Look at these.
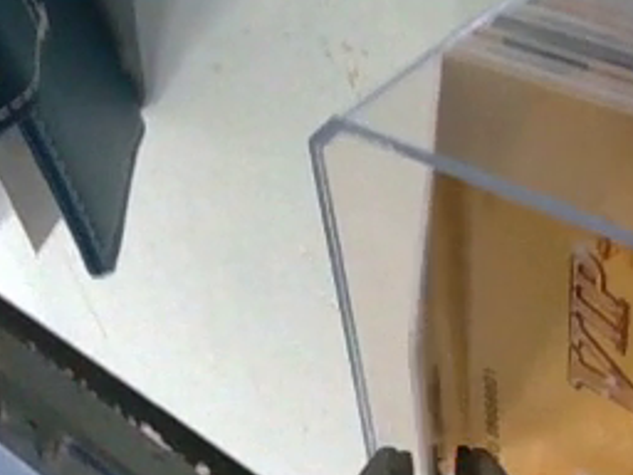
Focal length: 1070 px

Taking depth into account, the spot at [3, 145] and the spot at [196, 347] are 6in apart.
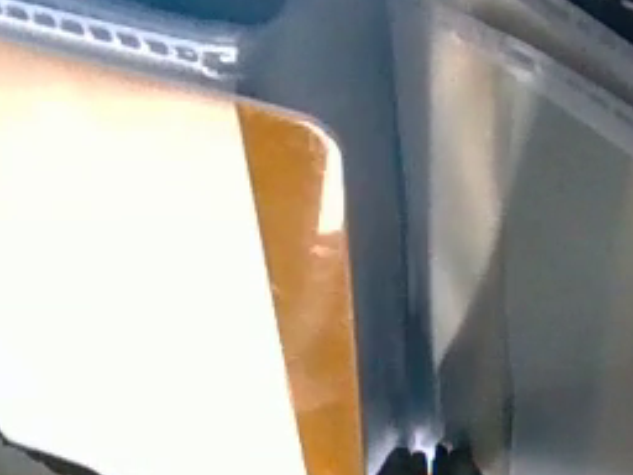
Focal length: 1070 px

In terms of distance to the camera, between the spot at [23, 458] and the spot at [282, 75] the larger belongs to the spot at [23, 458].
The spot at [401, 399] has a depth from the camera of 5in.
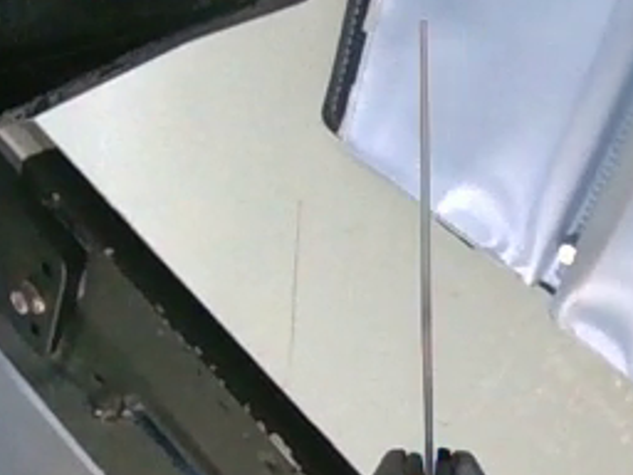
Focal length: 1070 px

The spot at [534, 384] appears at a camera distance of 11in.
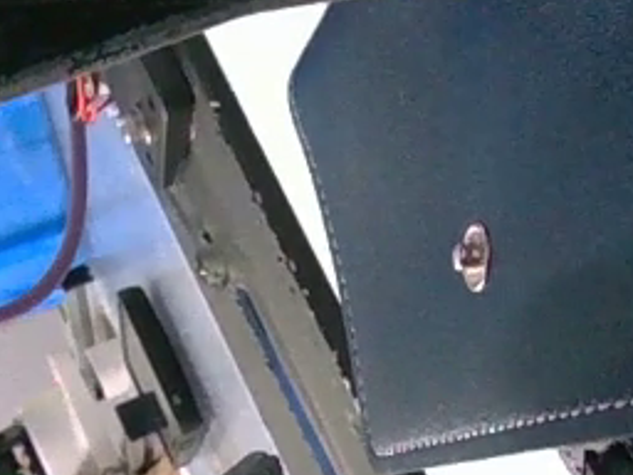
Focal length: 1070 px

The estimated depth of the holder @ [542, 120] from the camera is 5in.
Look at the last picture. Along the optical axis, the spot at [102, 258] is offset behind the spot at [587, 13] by 22in.
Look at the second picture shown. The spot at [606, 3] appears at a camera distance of 3in.
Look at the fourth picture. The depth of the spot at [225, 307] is 15in.
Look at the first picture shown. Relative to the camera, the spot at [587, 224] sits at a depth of 5in.
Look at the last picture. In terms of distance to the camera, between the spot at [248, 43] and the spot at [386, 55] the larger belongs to the spot at [248, 43].
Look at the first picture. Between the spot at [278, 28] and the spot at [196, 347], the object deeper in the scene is the spot at [196, 347].
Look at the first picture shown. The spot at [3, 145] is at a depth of 8in.
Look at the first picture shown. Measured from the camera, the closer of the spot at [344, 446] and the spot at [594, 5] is the spot at [594, 5].
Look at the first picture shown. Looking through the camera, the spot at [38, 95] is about 8in away.
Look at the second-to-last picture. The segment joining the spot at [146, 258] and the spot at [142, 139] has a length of 2in.
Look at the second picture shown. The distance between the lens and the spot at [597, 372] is 4in.
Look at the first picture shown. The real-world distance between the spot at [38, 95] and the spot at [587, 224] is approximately 4in.
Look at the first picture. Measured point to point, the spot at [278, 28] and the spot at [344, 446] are 5in apart.
